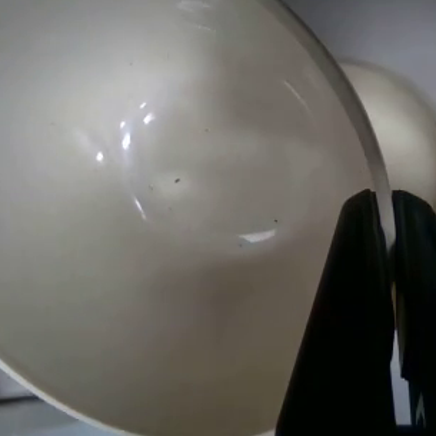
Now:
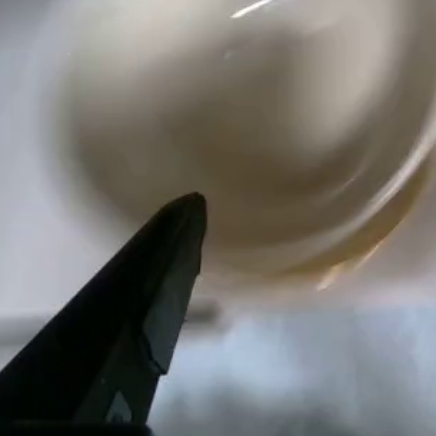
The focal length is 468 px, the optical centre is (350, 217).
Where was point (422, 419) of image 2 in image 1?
out of view
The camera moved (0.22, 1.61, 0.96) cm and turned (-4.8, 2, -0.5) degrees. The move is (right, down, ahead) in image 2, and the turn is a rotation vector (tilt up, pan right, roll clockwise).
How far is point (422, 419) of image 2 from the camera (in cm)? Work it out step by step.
Match in image 1: out of view, so can't triangulate
Depth by eye: about 58.8 cm
